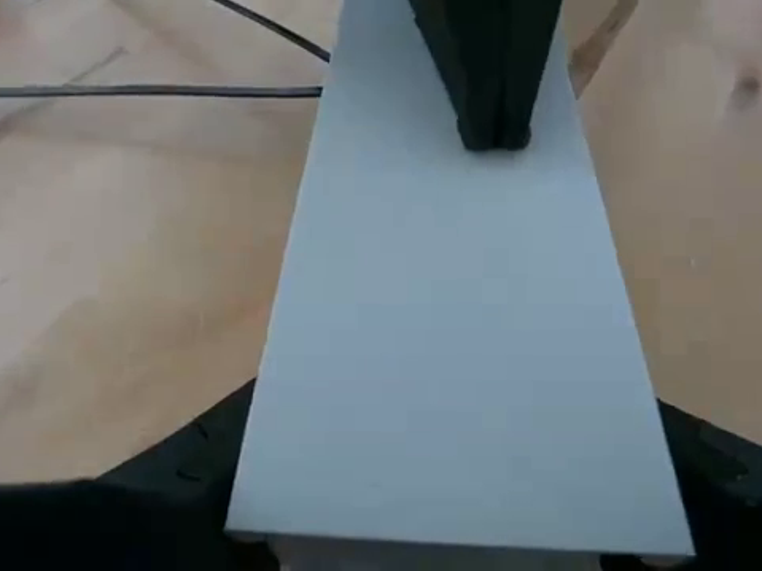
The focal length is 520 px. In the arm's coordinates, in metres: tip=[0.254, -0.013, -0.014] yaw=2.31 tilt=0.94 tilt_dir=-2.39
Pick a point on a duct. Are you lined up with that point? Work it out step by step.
Duct: at (452, 333)
Going straight down, the gripper lands at: (431, 378)
Gap right in the picture ≈ 0.001 m
Gap up in the picture ≈ -0.008 m (measured in the arm's xy plane; from this camera angle, the point appears above the landing spot)
Picture right, in the arm's axes = (cos(yaw), sin(yaw)) = (cos(2.31), sin(2.31)) = (-0.674, 0.739)
Picture up, in the arm's axes = (-sin(yaw), cos(yaw)) = (-0.739, -0.674)
Move = gap right × picture right + gap up × picture up = 0.001 × (-0.674, 0.739) + (-0.008) × (-0.739, -0.674) = (0.005, 0.006) m
New position = tip + move = (0.254, -0.013) + (0.005, 0.006) = (0.259, -0.007) m
Length of the move = √(0.005² + 0.006²) = 0.008 m
Lined up (within 0.02 m)? 0.008 < 0.02, so yes
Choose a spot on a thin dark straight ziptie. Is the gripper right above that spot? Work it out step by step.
Thin dark straight ziptie: at (94, 93)
Going straight down, the gripper lands at: (431, 378)
Gap right in the picture ≈ -0.115 m
Gap up in the picture ≈ 0.114 m
Picture right, in the arm's axes = (cos(yaw), sin(yaw)) = (cos(2.31), sin(2.31)) = (-0.674, 0.739)
Picture up, in the arm's axes = (-sin(yaw), cos(yaw)) = (-0.739, -0.674)
Move = gap right × picture right + gap up × picture up = -0.115 × (-0.674, 0.739) + 0.114 × (-0.739, -0.674) = (-0.007, -0.162) m
New position = tip + move = (0.254, -0.013) + (-0.007, -0.162) = (0.247, -0.175) m
Length of the move = √((-0.007)² + (-0.162)²) = 0.162 m
Lined up (within 0.02 m)? 0.162 ≥ 0.02, so no
